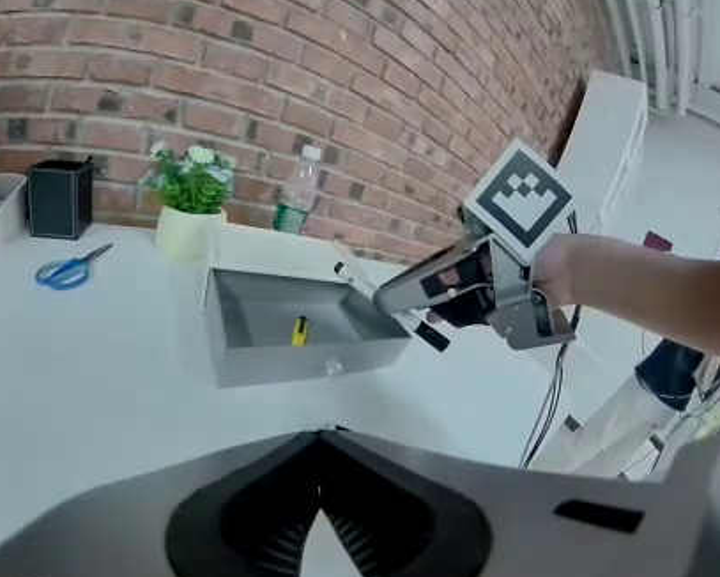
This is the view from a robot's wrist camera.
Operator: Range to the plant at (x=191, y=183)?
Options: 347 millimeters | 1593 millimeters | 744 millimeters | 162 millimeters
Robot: 347 millimeters
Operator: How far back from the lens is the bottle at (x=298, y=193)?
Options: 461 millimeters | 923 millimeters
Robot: 461 millimeters
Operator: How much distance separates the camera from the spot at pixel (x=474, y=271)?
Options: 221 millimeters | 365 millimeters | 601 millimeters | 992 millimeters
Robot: 221 millimeters
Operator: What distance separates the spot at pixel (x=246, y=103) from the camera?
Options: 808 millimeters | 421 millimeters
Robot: 421 millimeters
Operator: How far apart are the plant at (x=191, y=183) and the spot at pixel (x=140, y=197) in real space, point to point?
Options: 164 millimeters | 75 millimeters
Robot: 164 millimeters
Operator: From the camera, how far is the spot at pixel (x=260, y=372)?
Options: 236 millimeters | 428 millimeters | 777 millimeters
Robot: 236 millimeters
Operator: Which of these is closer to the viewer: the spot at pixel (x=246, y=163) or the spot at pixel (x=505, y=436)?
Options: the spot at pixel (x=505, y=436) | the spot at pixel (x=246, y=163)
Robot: the spot at pixel (x=505, y=436)
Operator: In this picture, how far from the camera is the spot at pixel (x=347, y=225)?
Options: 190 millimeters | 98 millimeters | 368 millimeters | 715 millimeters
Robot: 715 millimeters
